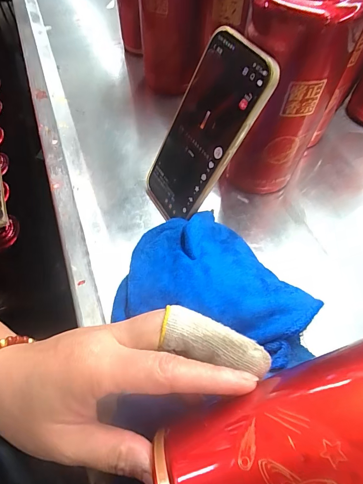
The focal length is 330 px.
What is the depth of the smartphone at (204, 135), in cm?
29.3
